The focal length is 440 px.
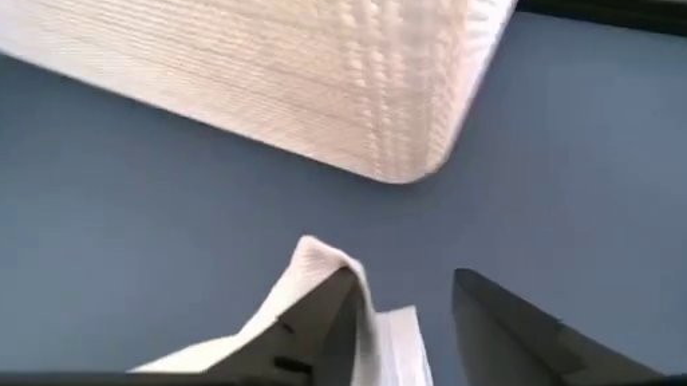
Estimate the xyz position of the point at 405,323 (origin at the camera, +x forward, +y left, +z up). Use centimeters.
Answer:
(16.6, -2.4, -5.1)

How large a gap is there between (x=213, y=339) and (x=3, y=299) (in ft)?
0.370

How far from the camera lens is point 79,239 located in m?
0.220

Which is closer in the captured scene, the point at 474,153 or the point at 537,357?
the point at 537,357

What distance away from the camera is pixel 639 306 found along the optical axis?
0.510ft

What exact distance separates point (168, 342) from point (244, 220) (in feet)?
0.204

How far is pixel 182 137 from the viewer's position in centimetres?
23.9

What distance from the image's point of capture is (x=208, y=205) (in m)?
0.215

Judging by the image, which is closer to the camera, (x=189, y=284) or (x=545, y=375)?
(x=545, y=375)

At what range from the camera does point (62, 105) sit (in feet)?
0.887

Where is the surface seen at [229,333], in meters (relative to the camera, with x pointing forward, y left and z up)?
(0.182, 0.048, -0.059)

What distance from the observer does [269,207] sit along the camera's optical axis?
0.208 metres

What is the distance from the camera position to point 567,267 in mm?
168

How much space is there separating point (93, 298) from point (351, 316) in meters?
0.168

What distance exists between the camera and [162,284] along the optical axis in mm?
199

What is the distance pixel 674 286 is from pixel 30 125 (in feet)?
1.115

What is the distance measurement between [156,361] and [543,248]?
169 mm

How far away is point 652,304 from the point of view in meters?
0.155

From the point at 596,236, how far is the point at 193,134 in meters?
0.202

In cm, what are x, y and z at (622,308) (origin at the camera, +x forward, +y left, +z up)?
(15.7, -10.5, -4.4)

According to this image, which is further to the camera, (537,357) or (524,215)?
(524,215)
